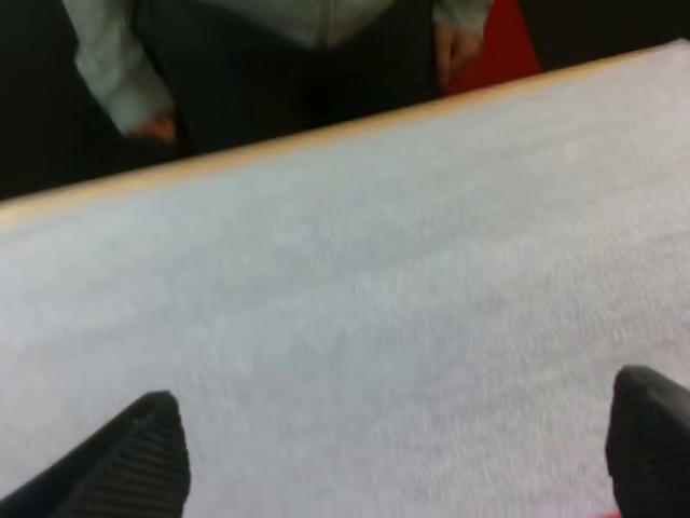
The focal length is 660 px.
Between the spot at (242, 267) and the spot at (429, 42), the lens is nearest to the spot at (242, 267).
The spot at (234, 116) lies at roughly 79.1 cm from the camera.
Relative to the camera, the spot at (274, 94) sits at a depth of 78.6 cm.
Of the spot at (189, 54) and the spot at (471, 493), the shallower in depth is the spot at (471, 493).
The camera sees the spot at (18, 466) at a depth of 35.1 cm.
